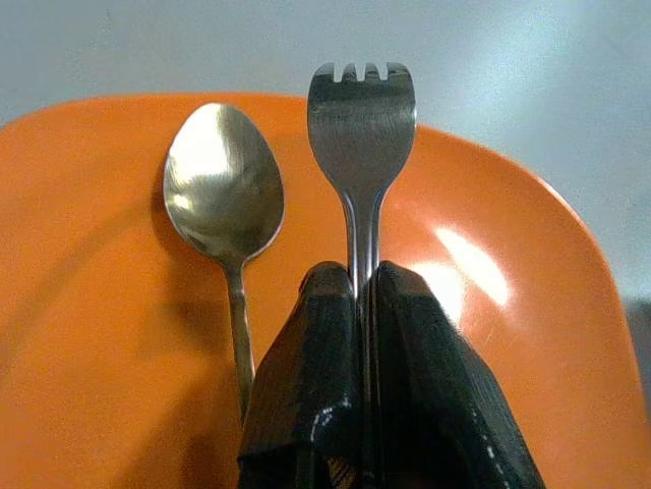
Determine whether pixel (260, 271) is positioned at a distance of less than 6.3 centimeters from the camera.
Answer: No.
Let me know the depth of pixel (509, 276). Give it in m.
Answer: 0.143 meters.
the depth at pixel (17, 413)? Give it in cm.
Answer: 9.5 centimeters.
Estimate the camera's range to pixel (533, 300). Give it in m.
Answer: 0.141 meters.
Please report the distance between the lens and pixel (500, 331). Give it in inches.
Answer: 5.3 inches.
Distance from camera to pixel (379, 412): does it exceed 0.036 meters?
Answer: Yes.
